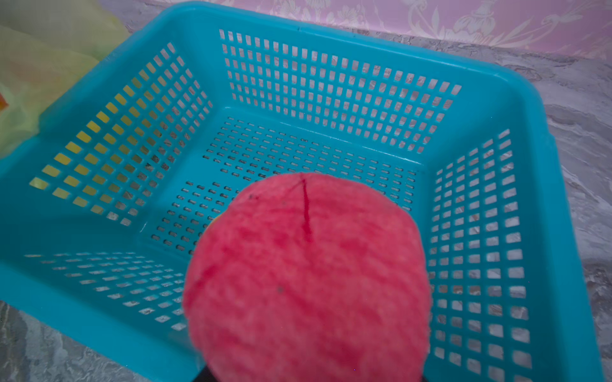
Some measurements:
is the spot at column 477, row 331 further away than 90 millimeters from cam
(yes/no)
Yes
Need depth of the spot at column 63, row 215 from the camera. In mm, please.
173 millimeters
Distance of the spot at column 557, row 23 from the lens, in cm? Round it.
35 centimeters
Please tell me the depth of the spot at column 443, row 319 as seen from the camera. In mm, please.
167 millimeters
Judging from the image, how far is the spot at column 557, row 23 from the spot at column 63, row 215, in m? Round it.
0.68 meters
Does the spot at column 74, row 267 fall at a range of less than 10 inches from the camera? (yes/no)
Yes
